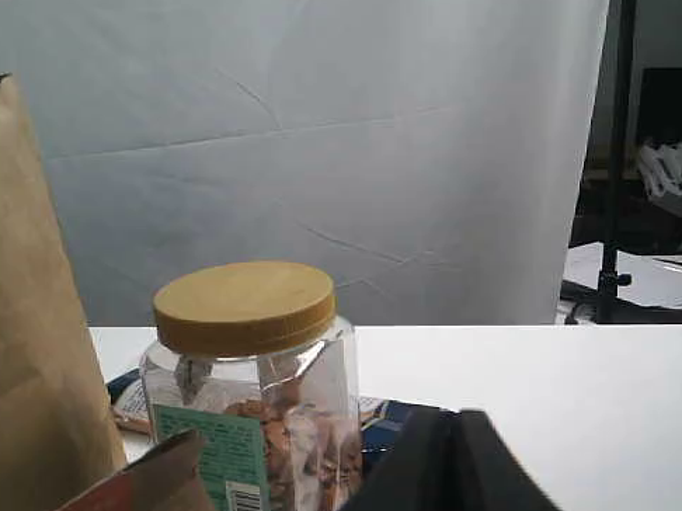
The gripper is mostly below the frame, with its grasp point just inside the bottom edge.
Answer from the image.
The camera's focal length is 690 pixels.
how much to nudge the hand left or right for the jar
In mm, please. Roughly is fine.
That's 94 mm to the left.

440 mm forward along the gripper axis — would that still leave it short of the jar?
Nope.

